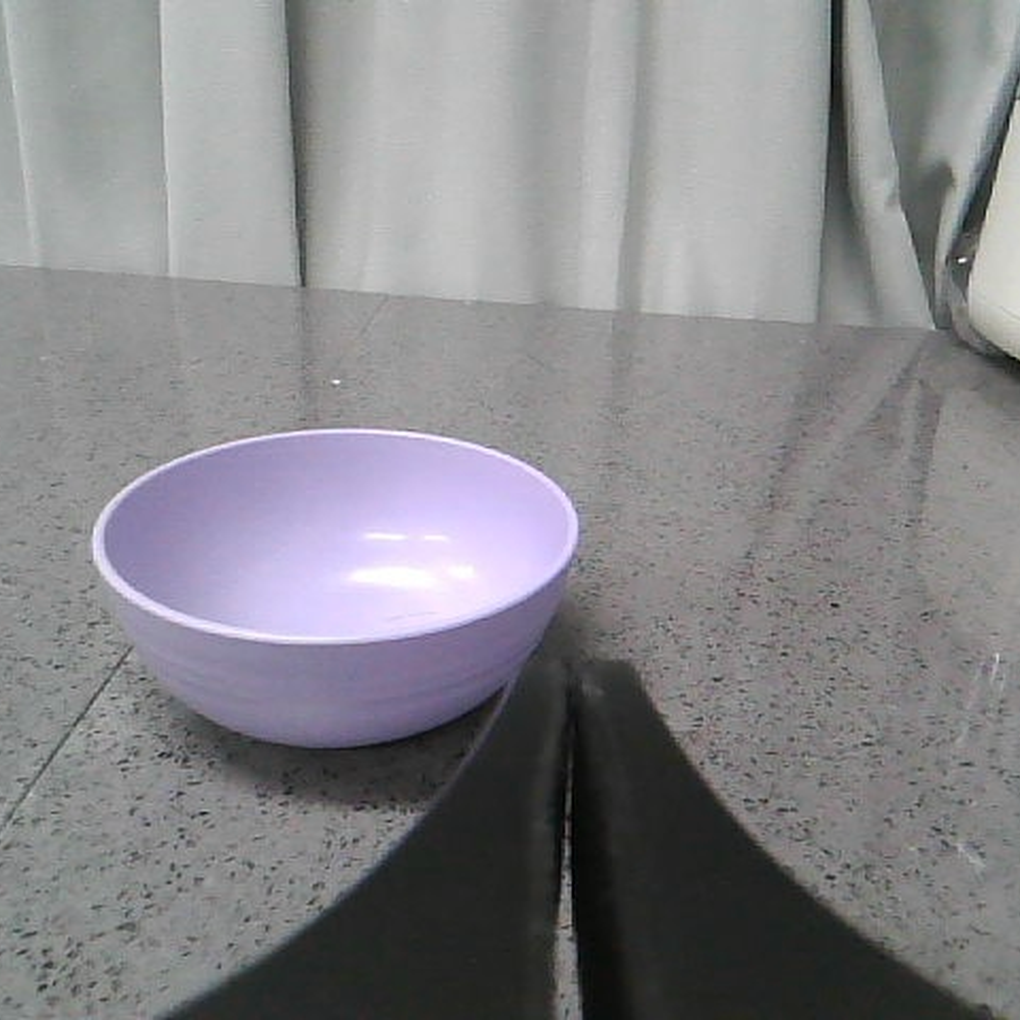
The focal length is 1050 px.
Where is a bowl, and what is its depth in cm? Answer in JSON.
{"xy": [338, 581], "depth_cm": 34.5}
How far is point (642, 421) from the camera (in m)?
0.558
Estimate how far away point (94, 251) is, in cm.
76.3
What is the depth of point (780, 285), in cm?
76.8
